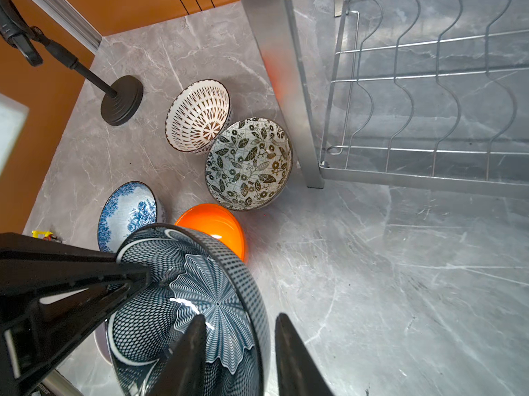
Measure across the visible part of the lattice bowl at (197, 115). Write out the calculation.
Real size ≈ 11.4 cm
Opposite edges: (174, 147), (223, 85)
Size in the image = √((223 − 174)² + (147 − 85)²) = 79 px
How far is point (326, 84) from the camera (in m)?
0.33
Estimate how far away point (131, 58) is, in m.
0.56
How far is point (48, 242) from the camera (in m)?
0.13
